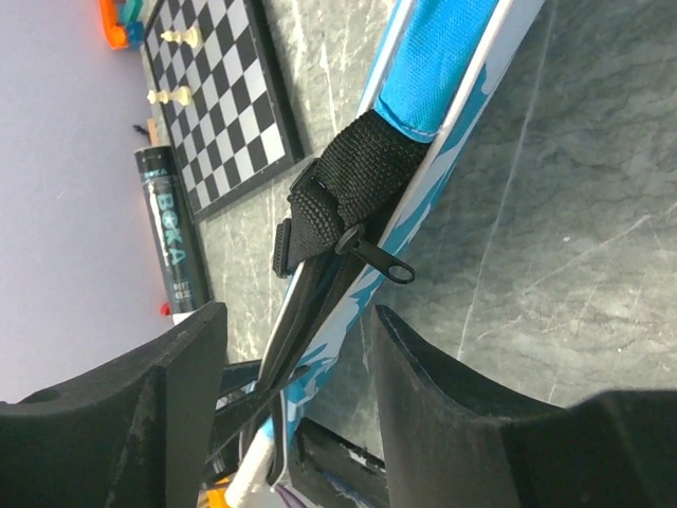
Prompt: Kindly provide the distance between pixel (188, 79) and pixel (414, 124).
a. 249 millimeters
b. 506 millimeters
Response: b. 506 millimeters

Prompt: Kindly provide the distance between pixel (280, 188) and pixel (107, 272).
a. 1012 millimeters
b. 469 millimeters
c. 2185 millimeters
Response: b. 469 millimeters

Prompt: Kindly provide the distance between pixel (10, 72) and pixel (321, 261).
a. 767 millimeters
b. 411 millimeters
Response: a. 767 millimeters

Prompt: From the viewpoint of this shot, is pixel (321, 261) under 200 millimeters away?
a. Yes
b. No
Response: b. No

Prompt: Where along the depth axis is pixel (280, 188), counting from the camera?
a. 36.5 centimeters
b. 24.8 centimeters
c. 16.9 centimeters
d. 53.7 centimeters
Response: d. 53.7 centimeters

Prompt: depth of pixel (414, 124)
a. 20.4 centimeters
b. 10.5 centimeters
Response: a. 20.4 centimeters

